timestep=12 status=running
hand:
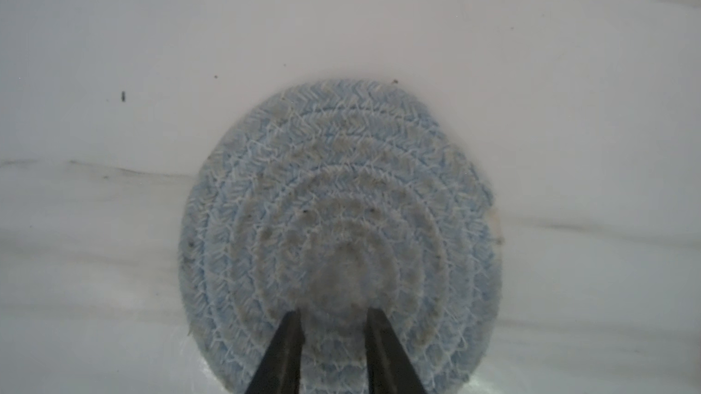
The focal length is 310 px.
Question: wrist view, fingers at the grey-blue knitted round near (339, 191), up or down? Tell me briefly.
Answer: Go up.

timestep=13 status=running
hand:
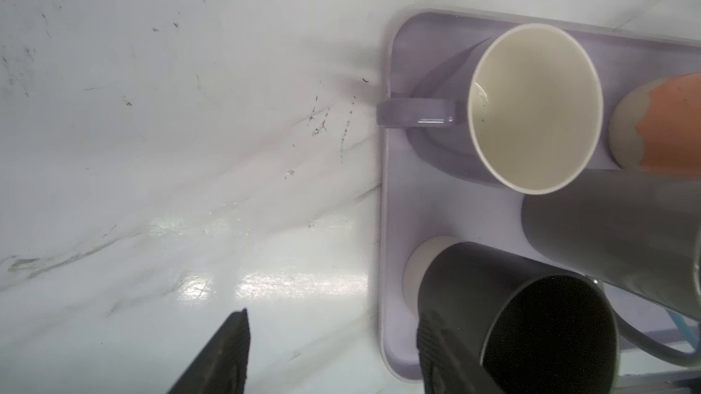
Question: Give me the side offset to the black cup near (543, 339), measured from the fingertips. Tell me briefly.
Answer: 133 mm right to line up with the black cup near (543, 339).

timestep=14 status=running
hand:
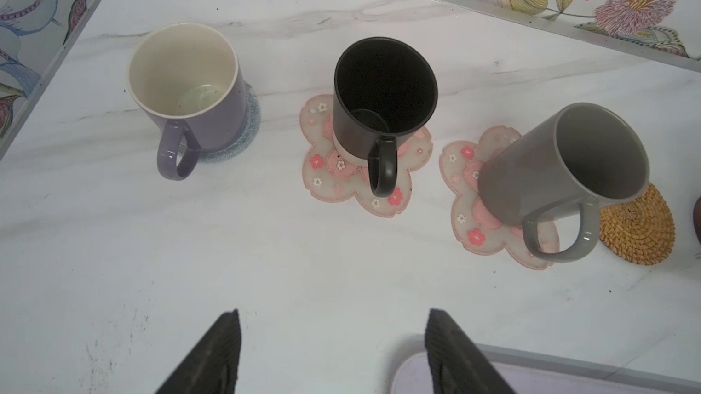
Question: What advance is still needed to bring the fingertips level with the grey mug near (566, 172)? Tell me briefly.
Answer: Roughly 141 mm.

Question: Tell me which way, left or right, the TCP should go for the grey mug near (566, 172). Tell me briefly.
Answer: Right.

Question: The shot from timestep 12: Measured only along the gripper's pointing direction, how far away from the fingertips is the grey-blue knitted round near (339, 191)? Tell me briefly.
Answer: About 22 mm, forward only.

